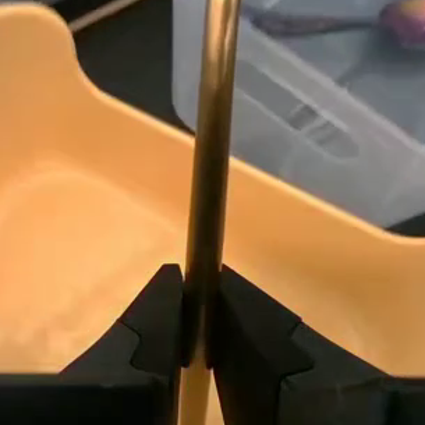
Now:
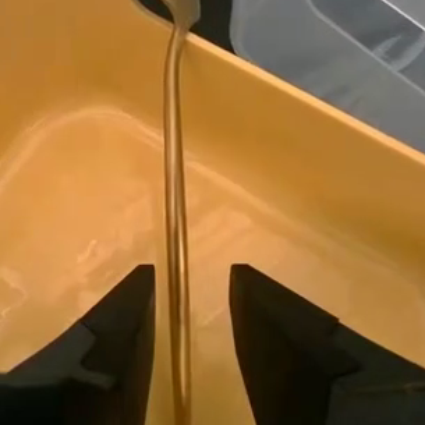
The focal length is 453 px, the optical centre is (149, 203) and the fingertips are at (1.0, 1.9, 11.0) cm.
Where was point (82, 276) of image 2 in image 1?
[51, 318]
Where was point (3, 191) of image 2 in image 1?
out of view
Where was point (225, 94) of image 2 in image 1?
[168, 157]
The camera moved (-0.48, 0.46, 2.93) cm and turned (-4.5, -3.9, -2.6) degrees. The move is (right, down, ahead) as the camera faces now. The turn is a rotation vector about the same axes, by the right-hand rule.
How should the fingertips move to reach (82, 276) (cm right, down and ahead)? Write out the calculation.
Same point in image 1: (51, 318)
Lens distortion: small
Corrected for the turn = (51, 318) rotated by (4.5, 3.9, 2.6) degrees = (80, 276)
Parallax in x = 80 - 82 = -2 px, too small to triangulate
Depth ~ 15.8 cm
Right of the camera = (x - centre x) * depth / focal length = (82 - 149) * 15.8 / 453 = -2.3 cm
Down from the camera = (y - centre y) * depth / focal length = (276 - 203) * 15.8 / 453 = 2.5 cm
Offset = (right, down, depth) - fingertips = (-2.3, 2.5, 15.8) - (1.0, 1.9, 11.0) = (-3.3, 0.6, 4.8) cm
If I closed now, would that point be between the fingertips? no
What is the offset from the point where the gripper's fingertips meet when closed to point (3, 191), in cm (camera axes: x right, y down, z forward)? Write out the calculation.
Same point in image 1: out of view, so can't triangulate
Depth ~ 16.6 cm
Right of the camera = (x - centre x) * depth / focal length = (3 - 149) * 16.6 / 453 = -5.4 cm
Down from the camera = (y - centre y) * depth / focal length = (191 - 203) * 16.6 / 453 = -0.4 cm
Offset = (right, down, depth) - fingertips = (-5.4, -0.4, 16.6) - (1.0, 1.9, 11.0) = (-6.4, -2.3, 5.6) cm
If I closed now, would that point be between the fingertips? no
